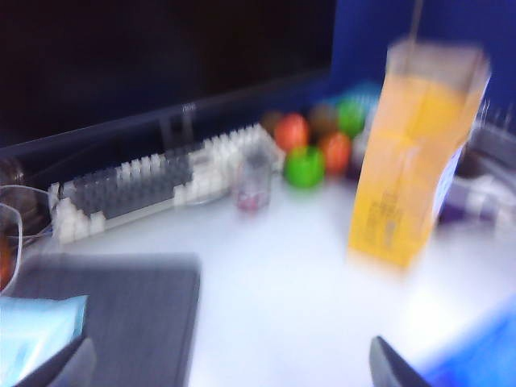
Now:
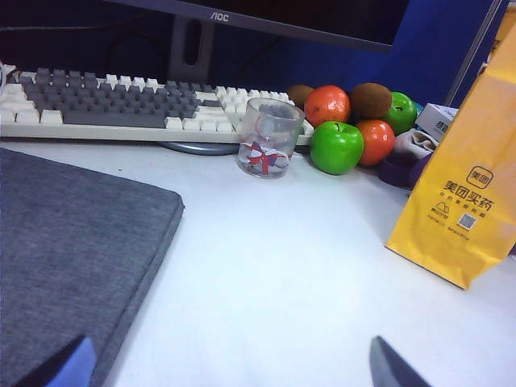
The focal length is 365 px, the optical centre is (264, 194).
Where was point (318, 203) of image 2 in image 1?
[298, 222]
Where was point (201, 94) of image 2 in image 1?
[193, 154]
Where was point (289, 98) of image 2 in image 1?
[262, 127]
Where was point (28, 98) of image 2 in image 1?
[77, 208]
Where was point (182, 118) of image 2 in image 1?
[184, 184]
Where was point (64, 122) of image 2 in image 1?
[106, 218]
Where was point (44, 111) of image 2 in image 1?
[91, 215]
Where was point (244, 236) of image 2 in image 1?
[247, 269]
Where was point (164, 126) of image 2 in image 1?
[173, 196]
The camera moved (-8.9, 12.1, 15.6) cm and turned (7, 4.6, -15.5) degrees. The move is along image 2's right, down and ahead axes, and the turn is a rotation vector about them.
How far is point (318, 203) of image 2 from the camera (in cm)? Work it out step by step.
Match in image 1: (298, 222)
Lens distortion: small
Corrected for the turn = (298, 222) rotated by (-7, -4.6, 15.5) degrees = (254, 271)
Shift in y = 271 - 203 = 68 px
Pixels from centre = 271 - 194 = 77 px
Depth = (focal length · move down - pixels from centre · move ahead) / shift = (365 · 12.1 - 77 · 15.6) / 68 = (4416.5 - 1201.2) / 68 = 3215.3 / 68 = 47.3 cm
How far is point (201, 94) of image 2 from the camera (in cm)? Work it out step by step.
Match in image 1: (193, 154)
Lens distortion: small
Corrected for the turn = (193, 154) rotated by (-7, -4.6, 15.5) degrees = (171, 176)
Shift in y = 176 - 94 = 82 px
Pixels from centre = 176 - 194 = -18 px
Depth = (focal length · move down - pixels from centre · move ahead) / shift = (365 · 12.1 - (-18) · 15.6) / 82 = (4416.5 - (-280.8)) / 82 = 4697.3 / 82 = 57.3 cm
